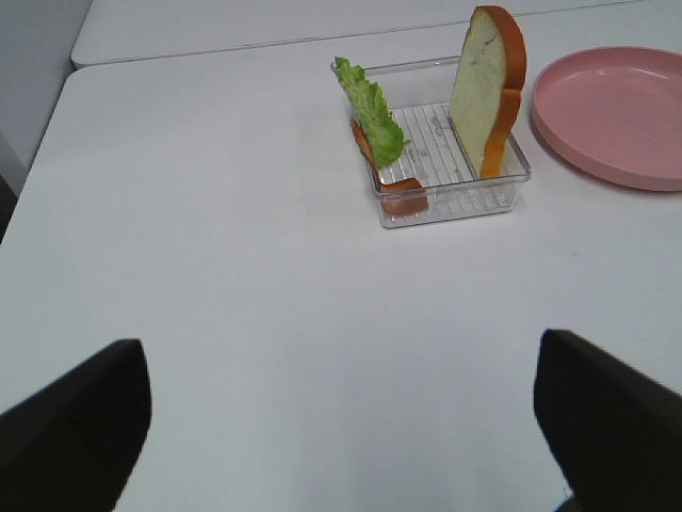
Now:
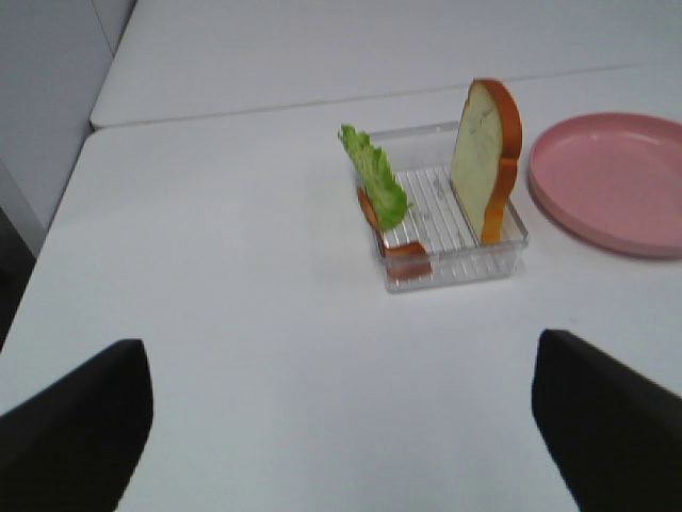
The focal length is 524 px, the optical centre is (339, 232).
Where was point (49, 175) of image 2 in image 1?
[29, 112]
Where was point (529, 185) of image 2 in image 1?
[531, 119]
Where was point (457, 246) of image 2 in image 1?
[455, 182]
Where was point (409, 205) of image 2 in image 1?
[406, 142]
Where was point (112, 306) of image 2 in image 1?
[98, 245]
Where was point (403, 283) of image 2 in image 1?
[399, 218]
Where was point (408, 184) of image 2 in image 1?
[405, 121]
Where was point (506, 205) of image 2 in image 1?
[507, 139]
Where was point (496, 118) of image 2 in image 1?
[499, 46]
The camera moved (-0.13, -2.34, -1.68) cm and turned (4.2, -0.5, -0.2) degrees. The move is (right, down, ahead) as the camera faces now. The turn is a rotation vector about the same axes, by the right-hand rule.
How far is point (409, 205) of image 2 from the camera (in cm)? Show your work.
Match in image 1: (406, 142)
Lens distortion: small
Corrected for the turn = (406, 142) rotated by (-4.2, 0.5, 0.2) degrees = (410, 181)
Shift in y = 181 - 205 = -24 px
Pixels from centre = 181 - 232 = -51 px
Depth = (focal length × move down - pixels from centre × move ahead) / shift = (524 × (-2.34) - (-51) × (-1.68)) / (-24) = (-1226.16 - 85.68) / (-24) = -1311.84 / (-24) = 54.7 cm
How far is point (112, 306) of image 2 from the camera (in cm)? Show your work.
Match in image 1: (98, 245)
Lens distortion: small
Corrected for the turn = (98, 245) rotated by (-4.2, 0.5, 0.2) degrees = (102, 283)
Shift in y = 283 - 306 = -23 px
Pixels from centre = 283 - 232 = 51 px
Depth = (focal length × move down - pixels from centre × move ahead) / shift = (524 × (-2.34) - 51 × (-1.68)) / (-23) = (-1226.16 - (-85.68)) / (-23) = -1140.48 / (-23) = 49.6 cm
